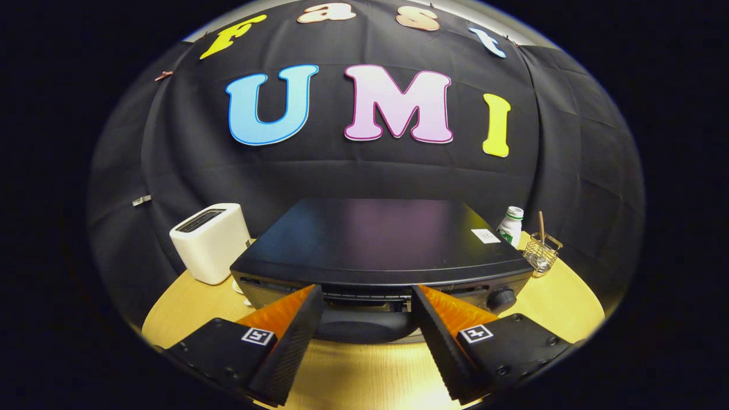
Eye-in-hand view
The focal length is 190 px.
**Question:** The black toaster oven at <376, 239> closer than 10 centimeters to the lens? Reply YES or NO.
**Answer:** NO.

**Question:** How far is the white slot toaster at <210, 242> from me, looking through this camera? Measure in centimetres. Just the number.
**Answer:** 29.9

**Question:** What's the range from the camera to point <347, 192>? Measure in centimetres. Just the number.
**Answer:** 61.2

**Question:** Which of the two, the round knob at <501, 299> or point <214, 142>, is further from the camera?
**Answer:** point <214, 142>

